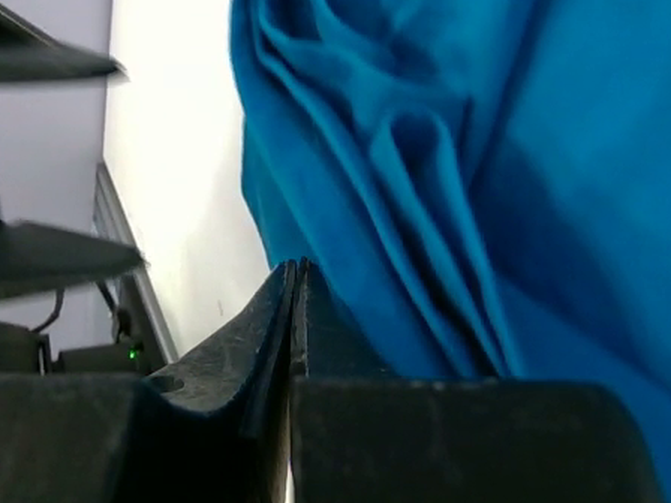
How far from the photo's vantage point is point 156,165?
0.439 metres

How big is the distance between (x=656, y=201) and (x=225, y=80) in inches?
9.46

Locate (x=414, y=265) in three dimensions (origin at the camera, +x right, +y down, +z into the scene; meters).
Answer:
(0.017, 0.003, 0.133)

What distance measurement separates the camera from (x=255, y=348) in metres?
0.093

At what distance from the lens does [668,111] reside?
4.00 inches

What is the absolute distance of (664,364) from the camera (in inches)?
4.26

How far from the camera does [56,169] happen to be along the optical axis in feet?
2.101

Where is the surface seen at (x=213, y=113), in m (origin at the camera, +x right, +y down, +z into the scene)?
(-0.068, -0.077, 0.321)

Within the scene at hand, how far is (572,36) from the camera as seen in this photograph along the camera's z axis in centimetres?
11.6

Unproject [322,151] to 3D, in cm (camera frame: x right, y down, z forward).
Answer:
(-0.3, -2.6, 15.5)

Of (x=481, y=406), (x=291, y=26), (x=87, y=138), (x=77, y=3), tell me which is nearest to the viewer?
(x=481, y=406)

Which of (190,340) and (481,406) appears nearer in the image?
(481,406)

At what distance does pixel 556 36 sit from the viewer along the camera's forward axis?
0.389ft

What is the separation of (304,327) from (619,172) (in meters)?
0.065

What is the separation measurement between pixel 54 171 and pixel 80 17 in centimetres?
17.3

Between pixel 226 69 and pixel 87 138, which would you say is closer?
pixel 226 69

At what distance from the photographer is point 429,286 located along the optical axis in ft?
0.431

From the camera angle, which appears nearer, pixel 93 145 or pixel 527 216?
pixel 527 216

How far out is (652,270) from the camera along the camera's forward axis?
0.353 ft

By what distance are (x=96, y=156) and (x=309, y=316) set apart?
619 mm

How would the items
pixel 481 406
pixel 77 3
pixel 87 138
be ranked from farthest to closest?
1. pixel 87 138
2. pixel 77 3
3. pixel 481 406

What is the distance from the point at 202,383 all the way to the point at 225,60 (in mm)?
254

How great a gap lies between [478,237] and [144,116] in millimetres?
404
